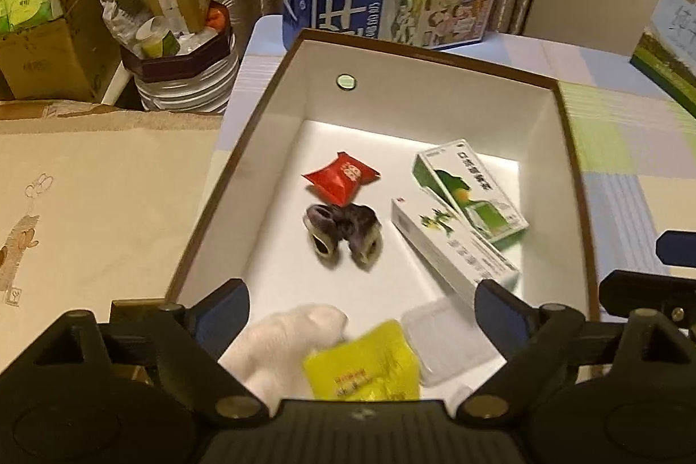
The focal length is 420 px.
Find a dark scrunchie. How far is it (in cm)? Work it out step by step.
Position in the image: (342, 233)
Endpoints: (306, 230), (380, 238)
Span in the image = sqrt((380 - 306)**2 + (238 - 230)**2) = 74 px
Real span ~ 5.8 cm
Distance from the camera = focal length * real span / span in the image = 420 * 5.8 / 74 = 32.9 cm
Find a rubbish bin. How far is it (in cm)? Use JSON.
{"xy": [181, 62], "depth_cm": 89.7}
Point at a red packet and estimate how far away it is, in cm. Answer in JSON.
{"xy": [341, 176], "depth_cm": 37.5}
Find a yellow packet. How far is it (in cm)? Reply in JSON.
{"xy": [362, 371], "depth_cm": 25.4}
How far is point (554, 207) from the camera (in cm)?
31.2
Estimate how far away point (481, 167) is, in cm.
38.8
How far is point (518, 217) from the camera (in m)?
0.355
